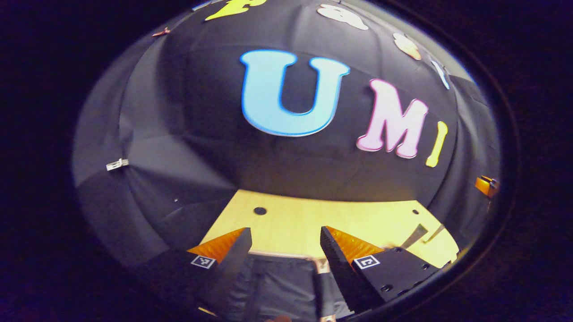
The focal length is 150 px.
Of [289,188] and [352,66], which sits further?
[289,188]

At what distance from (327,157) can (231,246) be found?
471 mm

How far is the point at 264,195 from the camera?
628mm

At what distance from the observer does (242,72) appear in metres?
0.343

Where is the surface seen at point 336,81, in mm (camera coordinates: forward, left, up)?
(360, -158, 293)

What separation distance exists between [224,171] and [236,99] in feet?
1.089

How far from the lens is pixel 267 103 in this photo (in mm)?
403

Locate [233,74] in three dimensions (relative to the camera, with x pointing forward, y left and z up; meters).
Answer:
(0.346, 0.165, 0.317)

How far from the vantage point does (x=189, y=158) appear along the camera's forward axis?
0.491 metres

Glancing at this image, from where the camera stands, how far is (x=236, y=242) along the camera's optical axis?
99 millimetres

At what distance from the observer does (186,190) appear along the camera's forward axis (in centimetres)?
50.5

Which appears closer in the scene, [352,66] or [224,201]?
[352,66]

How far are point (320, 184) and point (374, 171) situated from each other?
0.251m

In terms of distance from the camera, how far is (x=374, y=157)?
1.635 ft

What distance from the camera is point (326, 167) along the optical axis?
53.0 cm

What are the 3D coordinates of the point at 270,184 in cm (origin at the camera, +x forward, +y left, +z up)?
(59.2, 6.4, -10.1)

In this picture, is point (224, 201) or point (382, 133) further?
point (224, 201)

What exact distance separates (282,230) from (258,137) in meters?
0.375

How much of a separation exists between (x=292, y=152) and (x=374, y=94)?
387 millimetres

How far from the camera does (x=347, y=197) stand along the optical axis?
612 mm

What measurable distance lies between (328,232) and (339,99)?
442 mm
